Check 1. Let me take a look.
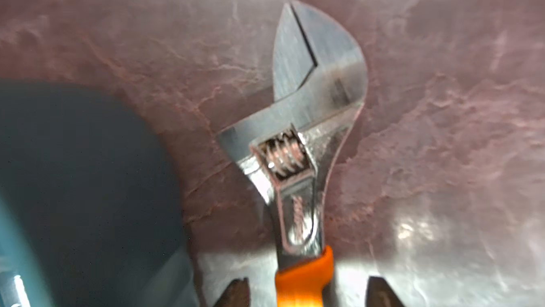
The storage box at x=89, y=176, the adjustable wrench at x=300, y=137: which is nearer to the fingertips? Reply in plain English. Of the storage box at x=89, y=176 and the adjustable wrench at x=300, y=137, the one the claw is nearest to is the adjustable wrench.
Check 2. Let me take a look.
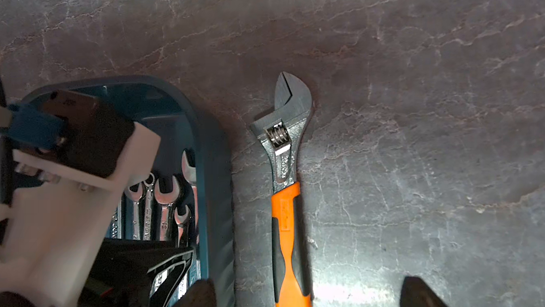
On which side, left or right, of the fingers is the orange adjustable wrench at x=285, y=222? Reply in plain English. To reach the orange adjustable wrench at x=285, y=222, the hand has to go left.
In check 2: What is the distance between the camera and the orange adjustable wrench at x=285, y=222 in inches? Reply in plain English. Seen from the camera, the orange adjustable wrench at x=285, y=222 lies at a depth of 8 in.
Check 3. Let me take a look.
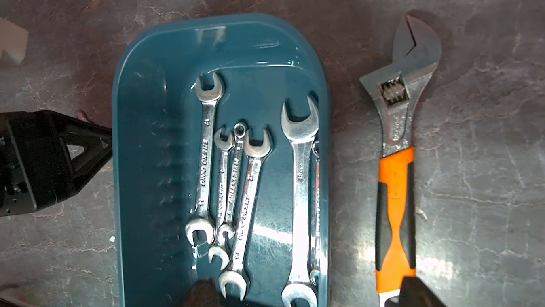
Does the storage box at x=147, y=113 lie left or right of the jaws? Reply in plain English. To center on the storage box at x=147, y=113, the arm must translate left.
